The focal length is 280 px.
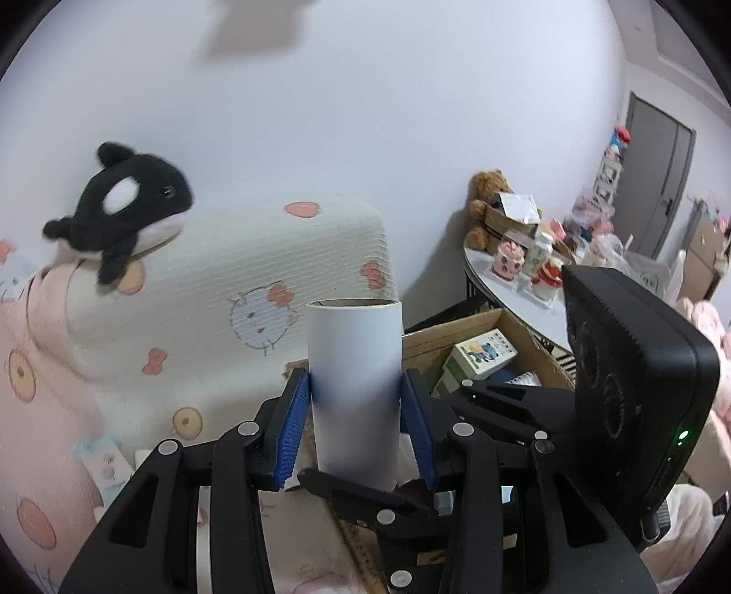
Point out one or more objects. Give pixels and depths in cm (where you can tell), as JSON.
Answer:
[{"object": "black-and-white orca plush", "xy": [121, 215]}, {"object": "cardboard core", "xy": [354, 389], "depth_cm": 10.6}, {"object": "white round table", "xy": [516, 302], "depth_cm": 53.9}, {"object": "teddy bear", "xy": [483, 199], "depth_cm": 68.1}]

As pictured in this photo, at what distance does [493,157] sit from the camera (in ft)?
2.105

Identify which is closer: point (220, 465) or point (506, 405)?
point (220, 465)

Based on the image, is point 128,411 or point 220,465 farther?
point 128,411

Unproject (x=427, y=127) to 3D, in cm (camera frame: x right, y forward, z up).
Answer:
(13.7, 47.3, 35.7)

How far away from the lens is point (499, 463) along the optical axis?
6.0cm

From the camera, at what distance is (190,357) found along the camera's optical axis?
1.113 ft

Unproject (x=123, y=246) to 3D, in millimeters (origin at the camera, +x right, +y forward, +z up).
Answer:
(-241, 206, 59)

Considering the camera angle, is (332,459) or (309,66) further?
(309,66)

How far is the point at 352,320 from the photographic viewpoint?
10.3 cm

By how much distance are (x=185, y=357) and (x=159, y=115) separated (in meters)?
0.330

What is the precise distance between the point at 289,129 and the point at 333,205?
0.448ft

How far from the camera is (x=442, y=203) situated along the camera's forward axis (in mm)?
640

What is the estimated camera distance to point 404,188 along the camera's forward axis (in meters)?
0.544

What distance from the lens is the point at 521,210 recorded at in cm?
60.6

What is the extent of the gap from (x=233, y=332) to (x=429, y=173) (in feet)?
1.650

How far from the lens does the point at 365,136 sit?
0.420 metres

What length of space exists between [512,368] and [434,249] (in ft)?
1.618
